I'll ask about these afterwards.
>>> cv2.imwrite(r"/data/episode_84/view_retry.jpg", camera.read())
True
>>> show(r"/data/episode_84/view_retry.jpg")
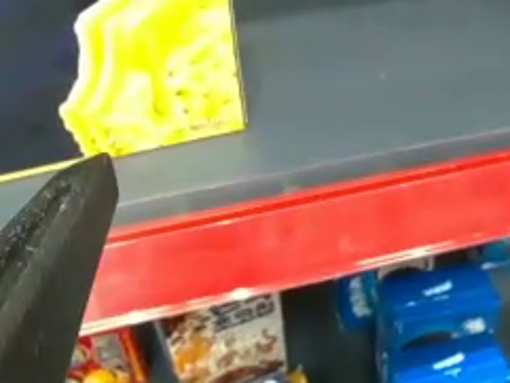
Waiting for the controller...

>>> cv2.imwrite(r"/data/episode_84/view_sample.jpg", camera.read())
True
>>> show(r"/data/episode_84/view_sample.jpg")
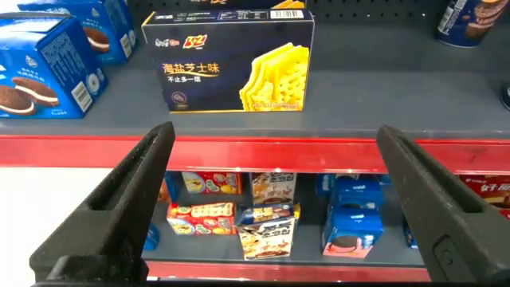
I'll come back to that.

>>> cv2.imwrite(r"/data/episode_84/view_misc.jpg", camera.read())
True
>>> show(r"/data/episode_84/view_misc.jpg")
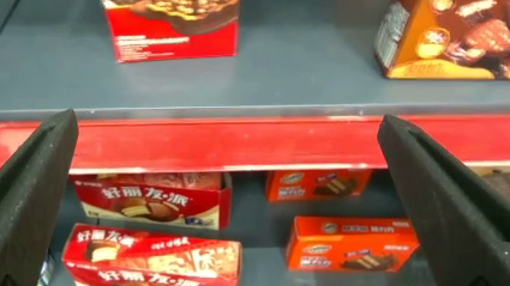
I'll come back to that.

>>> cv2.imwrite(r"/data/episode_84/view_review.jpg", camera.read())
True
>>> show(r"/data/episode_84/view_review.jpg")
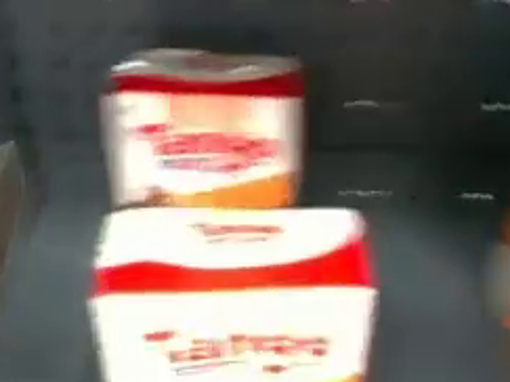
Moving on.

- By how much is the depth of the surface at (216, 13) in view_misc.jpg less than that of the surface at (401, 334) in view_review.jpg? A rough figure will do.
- 13cm
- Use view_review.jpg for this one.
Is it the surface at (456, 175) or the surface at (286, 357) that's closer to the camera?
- the surface at (286, 357)
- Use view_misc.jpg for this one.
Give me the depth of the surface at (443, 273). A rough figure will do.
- 10cm
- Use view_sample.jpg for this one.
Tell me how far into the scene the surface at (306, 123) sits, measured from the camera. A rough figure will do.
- 29cm
